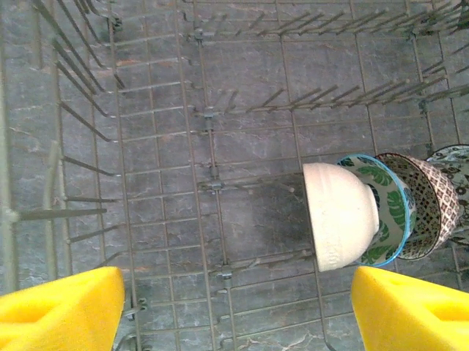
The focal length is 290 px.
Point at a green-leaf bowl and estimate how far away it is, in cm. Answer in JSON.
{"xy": [388, 212], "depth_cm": 33.0}
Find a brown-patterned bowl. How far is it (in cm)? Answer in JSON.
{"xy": [429, 205], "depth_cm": 27.5}
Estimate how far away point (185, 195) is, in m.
0.364
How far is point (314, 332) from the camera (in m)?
0.369
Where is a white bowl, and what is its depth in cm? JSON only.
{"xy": [341, 216], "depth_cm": 25.5}
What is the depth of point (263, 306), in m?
0.363
